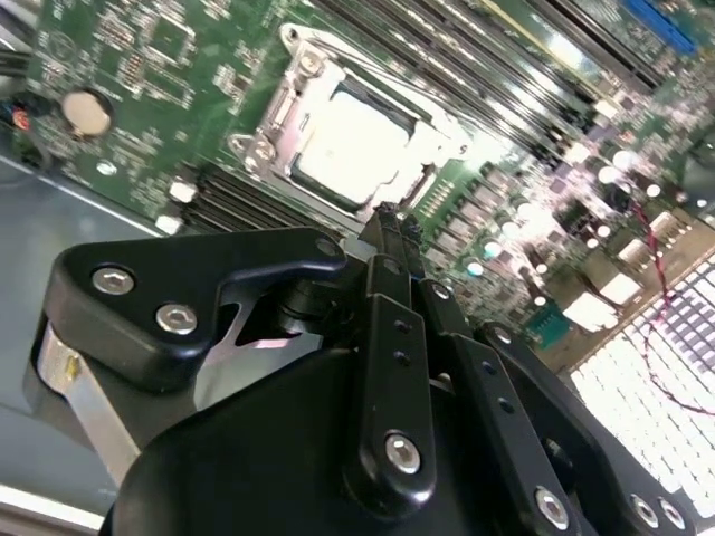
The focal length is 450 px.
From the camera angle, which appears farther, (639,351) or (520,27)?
(639,351)

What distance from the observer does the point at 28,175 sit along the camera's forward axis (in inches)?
8.43

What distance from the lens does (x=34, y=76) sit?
20.0cm

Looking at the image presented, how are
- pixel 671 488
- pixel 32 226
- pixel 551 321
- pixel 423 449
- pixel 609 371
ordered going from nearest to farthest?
pixel 423 449, pixel 671 488, pixel 32 226, pixel 609 371, pixel 551 321

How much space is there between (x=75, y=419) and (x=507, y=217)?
20.7 centimetres

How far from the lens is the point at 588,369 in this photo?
23.3cm

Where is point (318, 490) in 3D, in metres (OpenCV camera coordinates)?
(-0.005, 0.031, 0.060)

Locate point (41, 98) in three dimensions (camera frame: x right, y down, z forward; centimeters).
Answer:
(-14.5, -7.7, 20.3)

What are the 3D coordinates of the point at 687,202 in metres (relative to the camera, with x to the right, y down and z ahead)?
(0.166, -0.032, 0.219)

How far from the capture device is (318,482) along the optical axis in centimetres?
6.1

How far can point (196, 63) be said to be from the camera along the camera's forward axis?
196mm

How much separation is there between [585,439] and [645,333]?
0.156 metres

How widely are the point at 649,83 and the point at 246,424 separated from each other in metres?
0.215

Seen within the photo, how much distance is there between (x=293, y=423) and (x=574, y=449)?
0.061 metres

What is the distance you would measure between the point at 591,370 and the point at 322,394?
205mm

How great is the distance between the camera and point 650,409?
195 mm

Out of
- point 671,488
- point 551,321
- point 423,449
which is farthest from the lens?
point 551,321

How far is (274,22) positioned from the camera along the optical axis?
18.8 centimetres

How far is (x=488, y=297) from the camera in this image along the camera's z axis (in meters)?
0.260

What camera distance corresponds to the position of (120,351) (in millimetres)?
67

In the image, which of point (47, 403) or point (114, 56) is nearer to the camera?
point (47, 403)

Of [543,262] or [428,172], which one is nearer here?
[428,172]

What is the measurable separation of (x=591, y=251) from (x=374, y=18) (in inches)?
6.52
